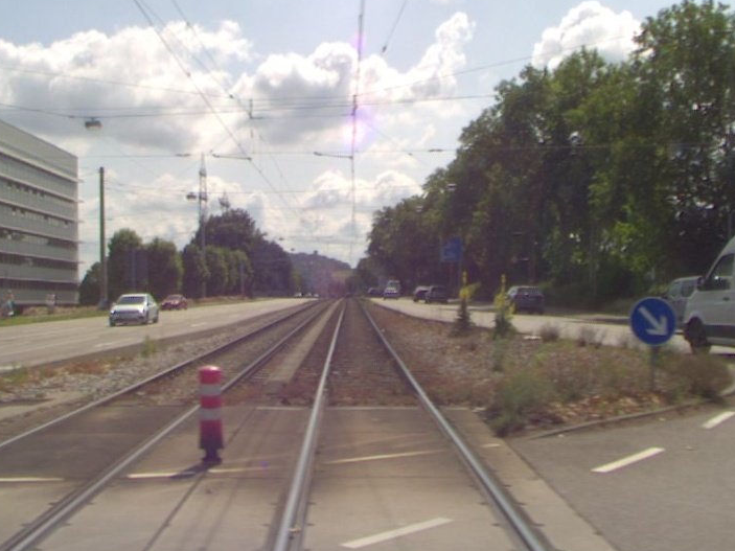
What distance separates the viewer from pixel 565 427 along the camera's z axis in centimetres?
1071

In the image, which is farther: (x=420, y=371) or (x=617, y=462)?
(x=420, y=371)

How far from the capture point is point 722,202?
43293 millimetres

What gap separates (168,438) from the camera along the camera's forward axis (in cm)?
1039

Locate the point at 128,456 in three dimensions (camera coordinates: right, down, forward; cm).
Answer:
(-219, 159, 917)

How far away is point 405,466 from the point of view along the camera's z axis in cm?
865

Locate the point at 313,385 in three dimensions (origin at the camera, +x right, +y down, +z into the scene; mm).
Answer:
(-965, 1816, 17608)

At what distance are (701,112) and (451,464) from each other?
41.1m

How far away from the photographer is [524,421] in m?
10.6

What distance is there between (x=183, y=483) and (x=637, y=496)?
11.0 ft

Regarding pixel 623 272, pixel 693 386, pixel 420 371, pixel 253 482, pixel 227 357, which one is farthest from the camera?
pixel 623 272

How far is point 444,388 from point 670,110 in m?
34.3

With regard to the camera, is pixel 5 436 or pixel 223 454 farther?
pixel 5 436

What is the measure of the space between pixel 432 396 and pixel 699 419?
4528mm

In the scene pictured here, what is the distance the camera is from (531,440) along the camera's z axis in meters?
10.1

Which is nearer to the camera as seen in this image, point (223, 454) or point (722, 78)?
point (223, 454)

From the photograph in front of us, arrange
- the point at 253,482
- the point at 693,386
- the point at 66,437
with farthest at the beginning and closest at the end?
the point at 693,386, the point at 66,437, the point at 253,482

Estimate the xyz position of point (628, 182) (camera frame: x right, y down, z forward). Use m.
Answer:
(12.46, -4.27, 50.60)

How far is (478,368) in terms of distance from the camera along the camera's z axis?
20.6 meters

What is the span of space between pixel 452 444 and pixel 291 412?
3.26 meters

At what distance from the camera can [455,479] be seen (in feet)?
26.6

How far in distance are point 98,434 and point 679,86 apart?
4167cm

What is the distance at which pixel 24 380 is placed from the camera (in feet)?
54.3
